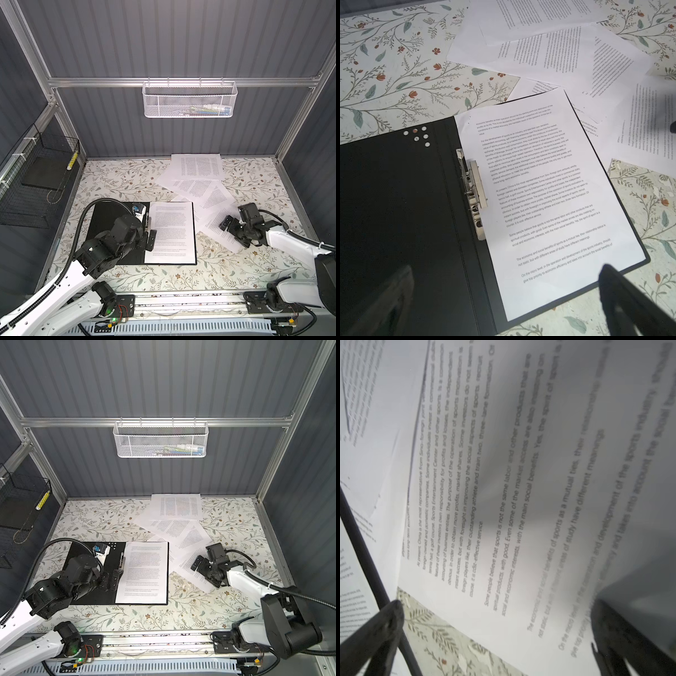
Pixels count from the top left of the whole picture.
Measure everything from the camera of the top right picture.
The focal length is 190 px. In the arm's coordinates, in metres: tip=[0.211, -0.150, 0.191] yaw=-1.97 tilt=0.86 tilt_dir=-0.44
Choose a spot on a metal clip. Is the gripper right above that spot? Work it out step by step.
Metal clip: pixel (473, 189)
Spot straight below the gripper: (498, 261)
Gap right in the picture ≈ -0.038 m
Gap up in the picture ≈ 0.093 m
Picture right, in the arm's axes = (cos(yaw), sin(yaw)) = (cos(-1.97), sin(-1.97)) = (-0.389, -0.921)
Picture up, in the arm's axes = (-sin(yaw), cos(yaw)) = (0.921, -0.389)
Move = gap right × picture right + gap up × picture up = -0.038 × (-0.389, -0.921) + 0.093 × (0.921, -0.389) = (0.100, -0.001) m
Goal = tip + move = (0.211, -0.150) + (0.100, -0.001) = (0.311, -0.151) m
Length of the move = √(0.100² + (-0.001)²) = 0.100 m
Lined up (within 0.02 m)? 0.100 ≥ 0.02, so no
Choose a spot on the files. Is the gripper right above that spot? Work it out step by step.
Files: pixel (550, 204)
Spot straight below the gripper: (498, 261)
Gap right in the picture ≈ 0.080 m
Gap up in the picture ≈ 0.075 m
Picture right, in the arm's axes = (cos(yaw), sin(yaw)) = (cos(-1.97), sin(-1.97)) = (-0.389, -0.921)
Picture up, in the arm's axes = (-sin(yaw), cos(yaw)) = (0.921, -0.389)
Move = gap right × picture right + gap up × picture up = 0.080 × (-0.389, -0.921) + 0.075 × (0.921, -0.389) = (0.038, -0.103) m
Goal = tip + move = (0.211, -0.150) + (0.038, -0.103) = (0.249, -0.253) m
Length of the move = √(0.038² + (-0.103)²) = 0.110 m
Lined up (within 0.02 m)? 0.110 ≥ 0.02, so no
